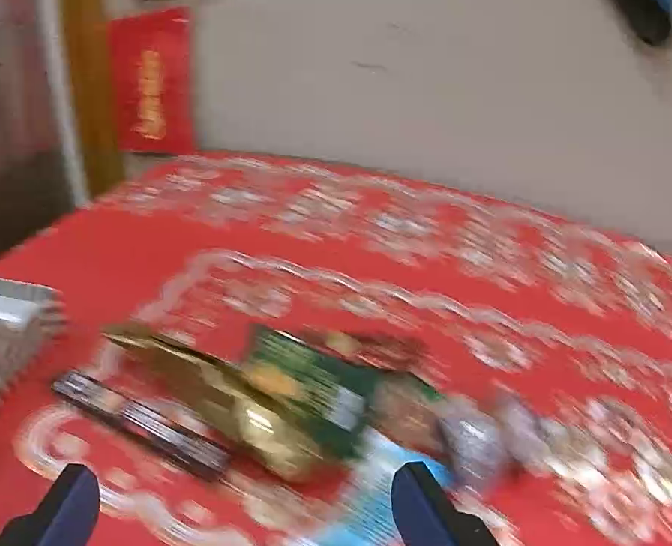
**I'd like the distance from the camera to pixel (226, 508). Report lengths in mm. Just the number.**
216

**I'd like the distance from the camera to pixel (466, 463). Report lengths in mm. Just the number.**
226

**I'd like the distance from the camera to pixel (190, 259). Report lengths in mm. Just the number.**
428

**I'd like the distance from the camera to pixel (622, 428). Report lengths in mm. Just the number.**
289

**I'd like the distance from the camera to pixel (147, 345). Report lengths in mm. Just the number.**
270

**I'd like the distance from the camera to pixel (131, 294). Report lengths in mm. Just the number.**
373

